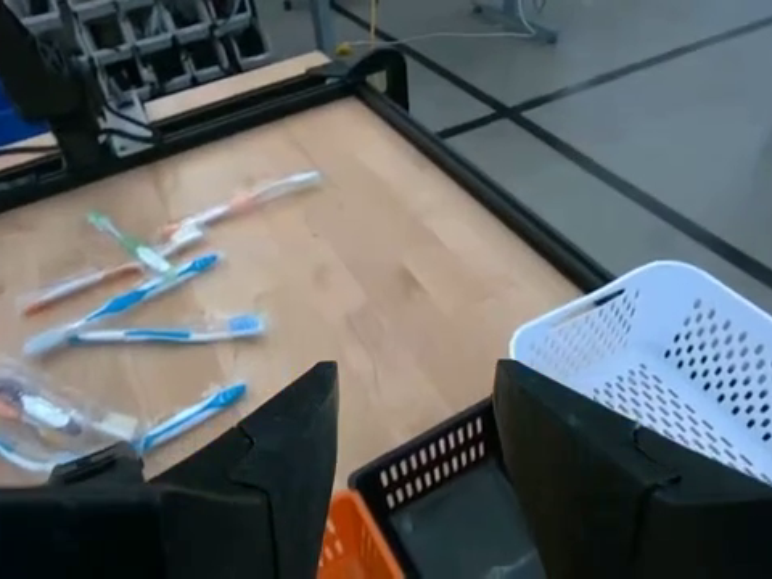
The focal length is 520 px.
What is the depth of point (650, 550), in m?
0.057
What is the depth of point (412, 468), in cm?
31.5
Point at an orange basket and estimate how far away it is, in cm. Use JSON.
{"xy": [356, 557], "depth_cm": 30.6}
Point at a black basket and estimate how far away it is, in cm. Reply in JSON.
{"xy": [435, 481], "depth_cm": 33.0}
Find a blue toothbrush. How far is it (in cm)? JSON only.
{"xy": [156, 287], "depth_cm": 49.7}
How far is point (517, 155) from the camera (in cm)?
207.8
